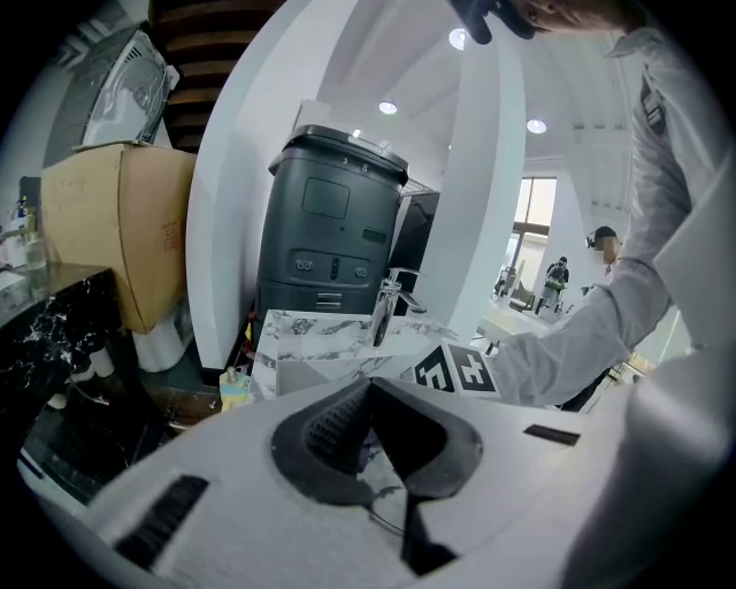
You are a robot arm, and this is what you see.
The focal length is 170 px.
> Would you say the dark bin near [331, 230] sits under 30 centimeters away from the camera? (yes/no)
no
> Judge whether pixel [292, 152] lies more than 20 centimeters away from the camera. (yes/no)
yes
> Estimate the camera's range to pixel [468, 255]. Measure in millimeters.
503 millimeters
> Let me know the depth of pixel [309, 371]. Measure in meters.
0.28 meters
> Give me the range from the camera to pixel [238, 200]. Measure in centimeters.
53 centimeters
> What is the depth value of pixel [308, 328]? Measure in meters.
0.34 meters
